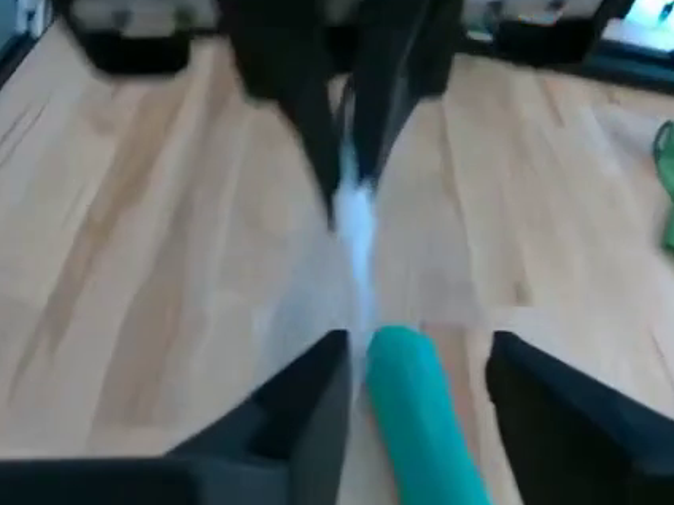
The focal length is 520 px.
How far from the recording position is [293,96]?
13.0 cm

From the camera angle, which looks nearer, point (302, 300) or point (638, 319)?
point (302, 300)

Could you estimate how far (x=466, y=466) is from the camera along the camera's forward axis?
0.237 m

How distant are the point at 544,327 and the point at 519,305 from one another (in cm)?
2.3

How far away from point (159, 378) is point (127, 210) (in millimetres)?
126

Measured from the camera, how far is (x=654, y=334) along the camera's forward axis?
35.2 centimetres

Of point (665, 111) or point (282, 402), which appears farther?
point (665, 111)

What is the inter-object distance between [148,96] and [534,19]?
0.338 meters

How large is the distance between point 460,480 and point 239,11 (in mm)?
208

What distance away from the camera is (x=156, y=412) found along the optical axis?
0.881 ft

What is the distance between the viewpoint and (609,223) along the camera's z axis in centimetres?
42.3

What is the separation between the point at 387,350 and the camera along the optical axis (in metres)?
0.271

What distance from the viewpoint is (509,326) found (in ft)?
1.105

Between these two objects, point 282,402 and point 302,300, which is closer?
point 282,402

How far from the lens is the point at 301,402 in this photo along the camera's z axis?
7.3cm

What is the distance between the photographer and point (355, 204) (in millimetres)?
133

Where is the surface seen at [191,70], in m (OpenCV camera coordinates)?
(-0.125, -0.158, 0.462)

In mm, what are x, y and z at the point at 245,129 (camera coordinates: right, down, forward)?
(-72, -99, 424)

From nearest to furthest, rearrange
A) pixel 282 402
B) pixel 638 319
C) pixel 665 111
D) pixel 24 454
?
1. pixel 282 402
2. pixel 24 454
3. pixel 638 319
4. pixel 665 111

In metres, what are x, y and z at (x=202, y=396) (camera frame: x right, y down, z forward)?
(-0.070, 0.076, 0.277)

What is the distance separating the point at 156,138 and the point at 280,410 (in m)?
0.369

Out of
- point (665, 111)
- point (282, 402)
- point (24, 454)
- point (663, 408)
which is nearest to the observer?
point (282, 402)
